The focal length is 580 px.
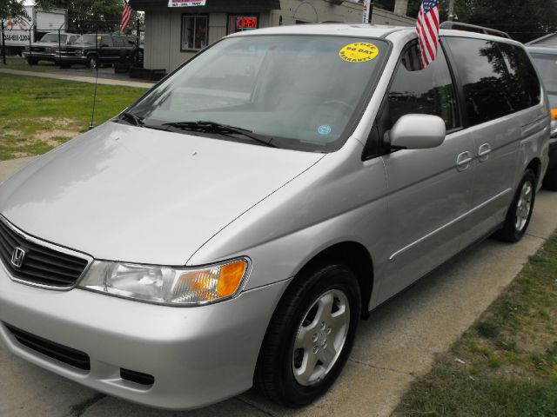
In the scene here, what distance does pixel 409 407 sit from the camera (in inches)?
111

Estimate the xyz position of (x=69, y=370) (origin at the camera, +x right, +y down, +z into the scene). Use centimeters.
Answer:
(-85, 66, 235)

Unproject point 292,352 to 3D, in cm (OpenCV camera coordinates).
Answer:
(6, 63, 255)

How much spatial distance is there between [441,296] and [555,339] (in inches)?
31.3

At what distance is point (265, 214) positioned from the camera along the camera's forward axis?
238cm

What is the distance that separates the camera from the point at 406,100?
329 centimetres

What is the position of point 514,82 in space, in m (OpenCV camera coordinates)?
(1.97, -1.05, 4.86)

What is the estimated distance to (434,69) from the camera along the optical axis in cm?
365

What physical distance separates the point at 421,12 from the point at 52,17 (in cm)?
3741

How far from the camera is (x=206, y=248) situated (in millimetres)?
2227

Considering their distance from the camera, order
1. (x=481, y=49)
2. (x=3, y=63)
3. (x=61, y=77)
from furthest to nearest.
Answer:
(x=3, y=63) > (x=61, y=77) > (x=481, y=49)

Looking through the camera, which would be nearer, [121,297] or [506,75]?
[121,297]

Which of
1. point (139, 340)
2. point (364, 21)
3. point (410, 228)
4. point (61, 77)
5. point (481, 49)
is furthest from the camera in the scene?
point (61, 77)

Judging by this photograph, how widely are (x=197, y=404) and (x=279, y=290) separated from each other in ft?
1.77

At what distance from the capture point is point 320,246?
2.55 meters

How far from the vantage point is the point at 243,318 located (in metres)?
2.24

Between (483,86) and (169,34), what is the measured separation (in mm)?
21547

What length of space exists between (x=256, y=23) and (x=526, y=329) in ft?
63.6

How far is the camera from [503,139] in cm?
436

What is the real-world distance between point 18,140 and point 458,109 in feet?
22.5

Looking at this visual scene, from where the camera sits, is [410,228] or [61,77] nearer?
[410,228]

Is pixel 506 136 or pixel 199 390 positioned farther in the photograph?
pixel 506 136

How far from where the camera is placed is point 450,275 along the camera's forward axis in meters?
4.56
